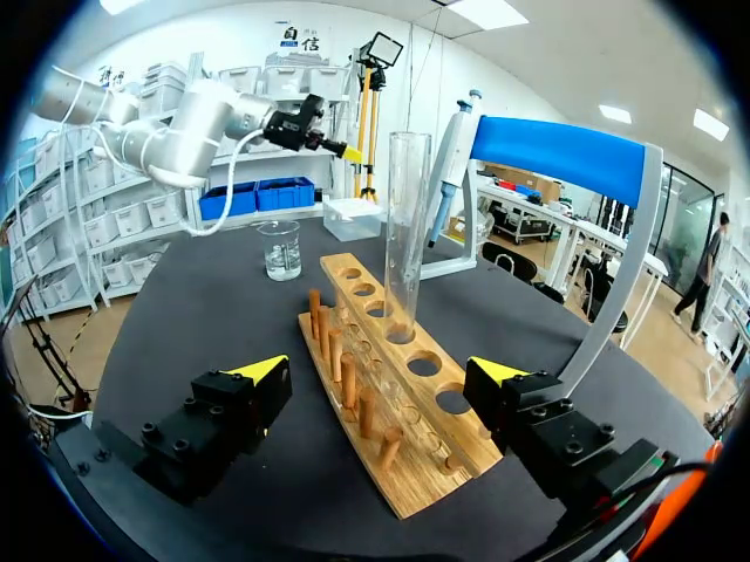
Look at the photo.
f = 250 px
Can I get the width of the tube at x=410, y=149? [cm]
Somewhere near 1.9 centimeters.
Let me know the depth of the tube at x=410, y=149. [cm]
Somewhere near 10.4 centimeters.
